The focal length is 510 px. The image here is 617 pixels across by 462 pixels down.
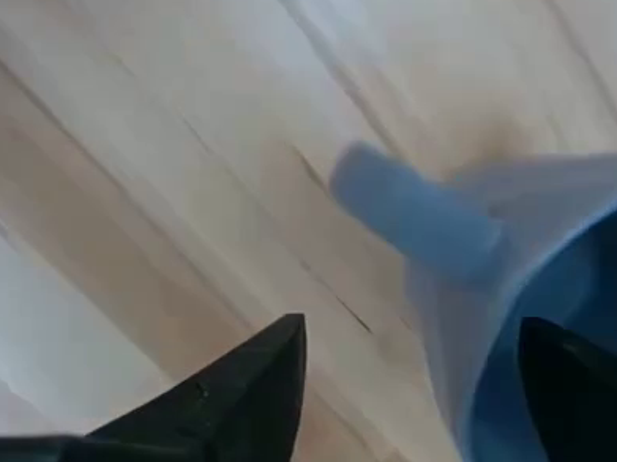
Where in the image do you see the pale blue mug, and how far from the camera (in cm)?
(614, 279), 16.4 cm

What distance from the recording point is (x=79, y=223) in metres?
0.180

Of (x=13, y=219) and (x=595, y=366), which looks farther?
(x=13, y=219)

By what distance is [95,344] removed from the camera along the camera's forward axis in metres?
0.190

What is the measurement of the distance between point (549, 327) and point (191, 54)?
0.439ft

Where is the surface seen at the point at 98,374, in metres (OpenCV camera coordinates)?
(-0.075, 0.052, 0.193)

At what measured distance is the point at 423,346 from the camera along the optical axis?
198 mm

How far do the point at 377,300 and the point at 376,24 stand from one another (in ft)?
0.316

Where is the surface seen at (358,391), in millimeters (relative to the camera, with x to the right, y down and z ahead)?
(20, 63, 201)

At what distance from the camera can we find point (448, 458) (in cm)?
21.2

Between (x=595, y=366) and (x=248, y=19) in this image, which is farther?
(x=248, y=19)

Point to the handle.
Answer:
[400,208]

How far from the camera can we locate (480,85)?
17.5 cm

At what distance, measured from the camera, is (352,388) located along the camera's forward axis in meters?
0.200

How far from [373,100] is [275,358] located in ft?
0.375

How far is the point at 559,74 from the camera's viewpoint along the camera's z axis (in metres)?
0.175

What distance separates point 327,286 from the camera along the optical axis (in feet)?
0.621

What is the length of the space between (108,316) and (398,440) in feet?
0.402
